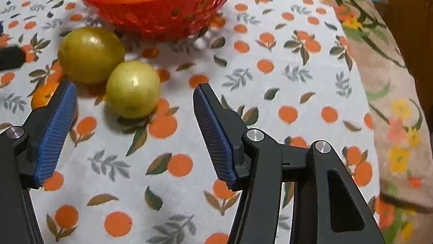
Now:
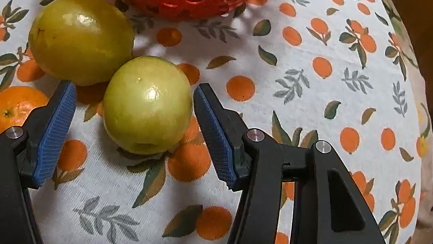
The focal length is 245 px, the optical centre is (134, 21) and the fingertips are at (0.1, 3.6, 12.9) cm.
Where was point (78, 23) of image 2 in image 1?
[90, 42]
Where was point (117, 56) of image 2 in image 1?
[114, 62]
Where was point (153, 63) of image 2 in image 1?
[134, 62]
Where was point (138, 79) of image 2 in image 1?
[126, 70]
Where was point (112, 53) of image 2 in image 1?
[111, 59]
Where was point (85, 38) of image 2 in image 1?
[94, 51]
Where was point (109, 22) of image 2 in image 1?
[109, 42]
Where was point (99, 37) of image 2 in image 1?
[103, 50]
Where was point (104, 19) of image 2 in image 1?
[106, 40]
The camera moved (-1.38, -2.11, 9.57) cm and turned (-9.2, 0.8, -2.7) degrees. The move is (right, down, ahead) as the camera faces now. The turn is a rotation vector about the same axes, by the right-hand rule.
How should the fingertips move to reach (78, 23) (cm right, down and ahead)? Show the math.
Match in image 1: (90, 42)
Lens distortion: small
Without the rotation = (90, 42) rotated by (9.2, -0.8, 2.7) degrees = (86, 0)
Shift in y = 0 - 23 = -23 px
Pixels from centre = 0 - 21 = -21 px
Depth = (focal length * move down - pixels from centre * move ahead) / shift = (245 * (-2.11) - (-21) * 9.57) / (-23) = (-516.95 - (-200.97)) / (-23) = -315.98 / (-23) = 13.7 cm
Right of the camera = (x - centre x) * depth / focal length = (78 - 134) * 13.7 / 245 = -3.1 cm
Down from the camera = (y - centre y) * depth / focal length = (23 - 21) * 13.7 / 245 = 0.1 cm
From the fingertips = (right, down, depth) - fingertips = (-3.1, 0.1, 13.7) - (0.1, 3.6, 12.9) = (-3.2, -3.5, 0.8) cm
Between the fingers? no
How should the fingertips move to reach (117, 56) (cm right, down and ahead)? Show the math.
Match in image 1: (114, 62)
Lens distortion: small
Without the rotation = (114, 62) rotated by (9.2, -0.8, 2.7) degrees = (110, 21)
Shift in y = 21 - 56 = -35 px
Pixels from centre = 21 - 21 = 0 px
Depth = (focal length * move down - pixels from centre * move ahead) / shift = (245 * (-2.11) - 0 * 9.57) / (-35) = (-516.95 - 0) / (-35) = -516.95 / (-35) = 14.8 cm
Right of the camera = (x - centre x) * depth / focal length = (117 - 134) * 14.8 / 245 = -1.0 cm
Down from the camera = (y - centre y) * depth / focal length = (56 - 21) * 14.8 / 245 = 2.1 cm
From the fingertips = (right, down, depth) - fingertips = (-1.0, 2.1, 14.8) - (0.1, 3.6, 12.9) = (-1.1, -1.5, 1.9) cm
Between the fingers? no
